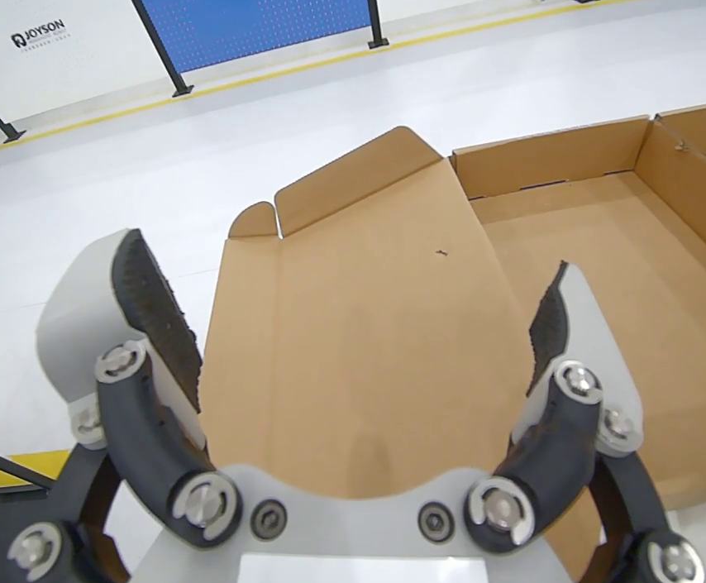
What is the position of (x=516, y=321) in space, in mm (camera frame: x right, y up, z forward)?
(108, -20, 265)

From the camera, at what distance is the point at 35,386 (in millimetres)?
1266

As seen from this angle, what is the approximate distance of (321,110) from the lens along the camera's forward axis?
2.064m

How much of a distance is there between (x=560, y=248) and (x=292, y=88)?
235.7 cm

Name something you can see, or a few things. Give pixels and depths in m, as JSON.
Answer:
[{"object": "cardboard box", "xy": [348, 330], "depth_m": 0.328}]

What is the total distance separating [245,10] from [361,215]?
268.5cm

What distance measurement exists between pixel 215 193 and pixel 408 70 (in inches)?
52.54

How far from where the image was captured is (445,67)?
2125 millimetres

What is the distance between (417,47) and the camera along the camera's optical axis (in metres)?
2.359

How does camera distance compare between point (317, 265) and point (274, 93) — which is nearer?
point (317, 265)

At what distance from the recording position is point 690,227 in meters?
0.363

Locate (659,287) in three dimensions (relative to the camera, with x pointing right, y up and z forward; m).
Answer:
(0.262, 0.003, 0.333)

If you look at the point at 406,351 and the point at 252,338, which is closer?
the point at 406,351

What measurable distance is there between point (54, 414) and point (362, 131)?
1.636m

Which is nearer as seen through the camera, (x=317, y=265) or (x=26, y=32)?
(x=317, y=265)

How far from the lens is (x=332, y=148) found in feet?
5.935

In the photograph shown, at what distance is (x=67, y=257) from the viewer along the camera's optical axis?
166.0 cm

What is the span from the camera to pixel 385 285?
336mm
